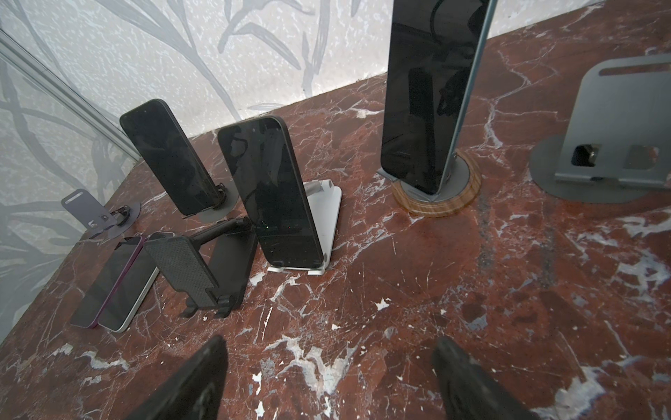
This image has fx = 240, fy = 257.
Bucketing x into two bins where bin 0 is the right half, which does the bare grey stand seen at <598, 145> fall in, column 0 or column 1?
column 0
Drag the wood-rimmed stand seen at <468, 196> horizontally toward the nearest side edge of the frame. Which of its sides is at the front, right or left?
right
